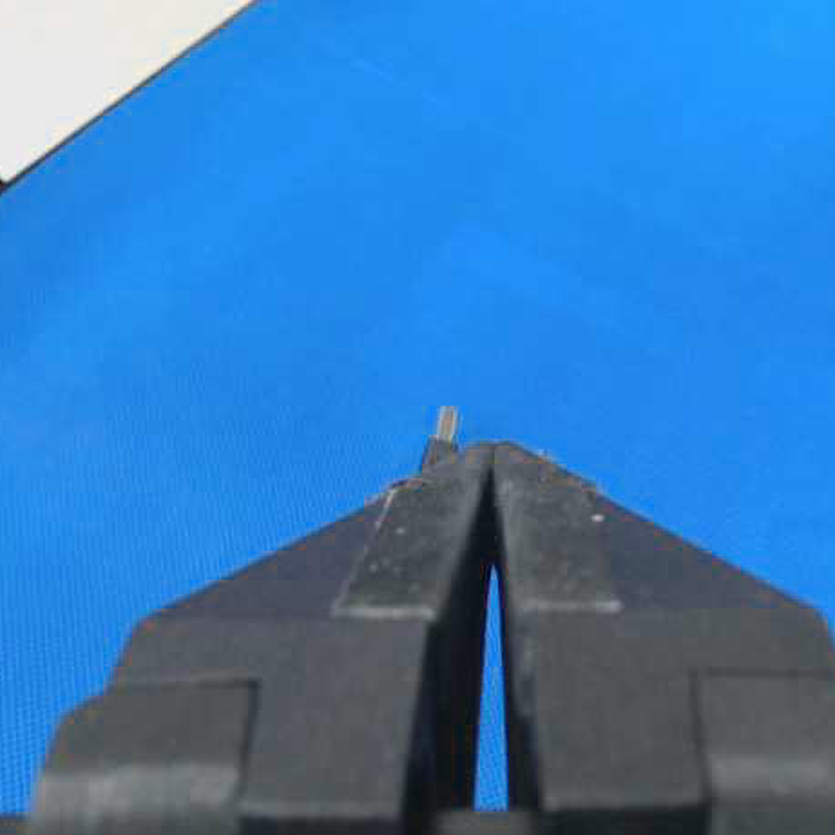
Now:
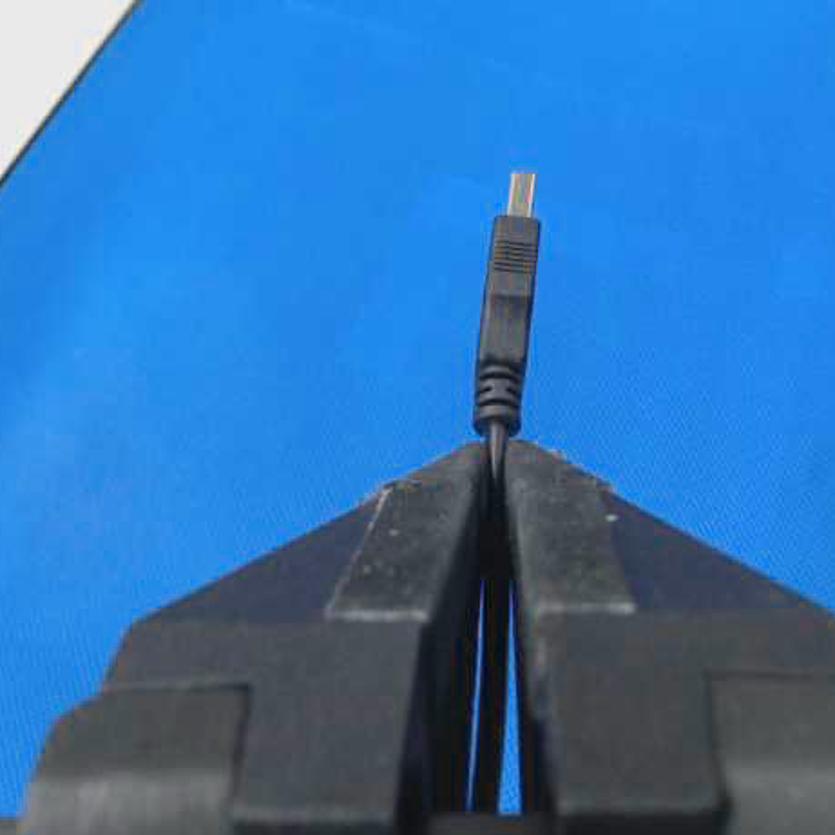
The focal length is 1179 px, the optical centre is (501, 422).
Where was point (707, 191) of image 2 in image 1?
[698, 293]
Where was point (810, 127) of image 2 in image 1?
[793, 262]
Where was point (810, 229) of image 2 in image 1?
[785, 341]
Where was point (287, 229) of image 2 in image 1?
[314, 244]
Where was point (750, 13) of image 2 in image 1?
[750, 164]
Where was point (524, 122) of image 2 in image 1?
[543, 205]
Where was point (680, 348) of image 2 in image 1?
[660, 414]
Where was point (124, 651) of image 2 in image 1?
on the gripper
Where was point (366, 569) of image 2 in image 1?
on the gripper
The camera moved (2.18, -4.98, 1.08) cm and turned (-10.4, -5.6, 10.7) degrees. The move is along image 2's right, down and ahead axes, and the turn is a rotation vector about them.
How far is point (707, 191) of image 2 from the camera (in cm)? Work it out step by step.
In image 1: (698, 293)
Lens distortion: small
Corrected for the turn = (698, 293) rotated by (10.4, 5.6, -10.7) degrees = (779, 17)
Shift in y = 17 - 191 = -174 px
Pixels from centre = 17 - 422 = -405 px
Depth = (focal length · move down - pixels from centre · move ahead) / shift = (1179 · (-4.98) - (-405) · 1.08) / (-174) = (-5871.42 - (-437.4)) / (-174) = -5434.02 / (-174) = 31.2 cm
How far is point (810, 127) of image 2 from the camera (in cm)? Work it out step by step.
In image 1: (793, 262)
Lens distortion: small
Corrected for the turn = (793, 262) rotated by (10.4, 5.6, -10.7) degrees = (877, -39)
Shift in y = -39 - 127 = -166 px
Pixels from centre = -39 - 422 = -461 px
Depth = (focal length · move down - pixels from centre · move ahead) / shift = (1179 · (-4.98) - (-461) · 1.08) / (-166) = (-5871.42 - (-497.88)) / (-166) = -5373.54 / (-166) = 32.4 cm
